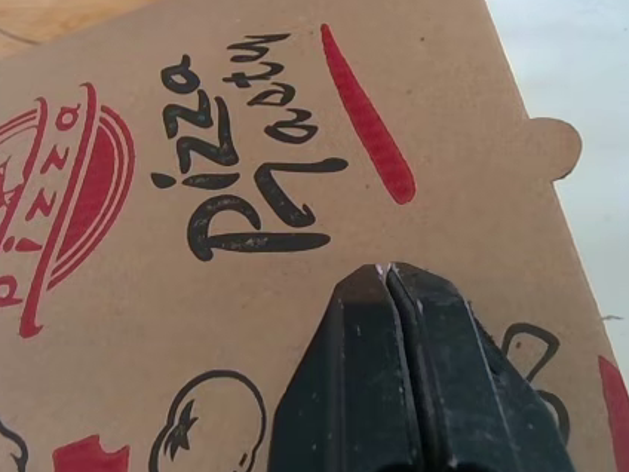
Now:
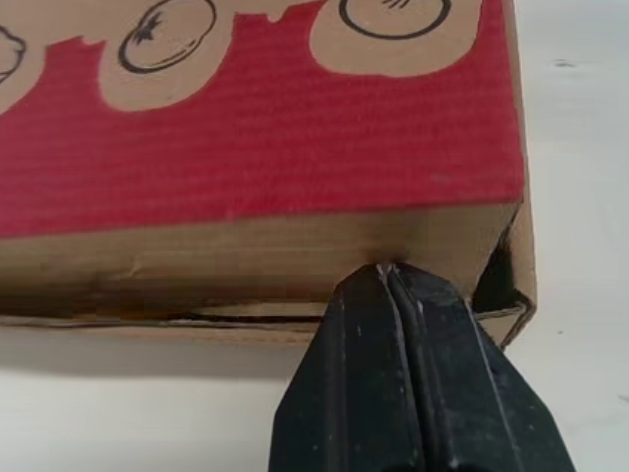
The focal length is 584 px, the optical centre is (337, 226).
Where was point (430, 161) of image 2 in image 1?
out of view
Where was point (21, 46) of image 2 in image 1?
[21, 450]
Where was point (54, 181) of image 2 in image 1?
out of view
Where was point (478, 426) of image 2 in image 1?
on the gripper
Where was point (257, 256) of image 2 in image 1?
out of view
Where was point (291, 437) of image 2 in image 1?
on the gripper
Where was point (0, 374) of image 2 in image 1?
out of view
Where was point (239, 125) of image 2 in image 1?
out of view
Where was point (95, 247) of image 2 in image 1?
out of view
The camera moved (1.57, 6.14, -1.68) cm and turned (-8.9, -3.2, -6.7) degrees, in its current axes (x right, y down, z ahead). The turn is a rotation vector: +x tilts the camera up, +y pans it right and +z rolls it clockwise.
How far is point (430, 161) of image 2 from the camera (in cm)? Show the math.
Same point in image 1: out of view, so can't triangulate
Estimated depth ≈ 9.1 cm
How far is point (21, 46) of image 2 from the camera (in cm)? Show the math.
Same point in image 1: (21, 450)
Lens distortion: small
With the camera's turn undone = (21, 450) rotated by (8.9, 3.2, 6.7) degrees = (56, 313)
Shift in y = 313 − 46 = 267 px
Pixels from centre = 313 − 226 = 87 px
Depth = (focal length × move down − pixels from centre × move ahead) / shift = (584 × 6.14 − 87 × (-1.68)) / 267 = (3585.76 − (-146.16)) / 267 = 3731.92 / 267 = 14.0 cm
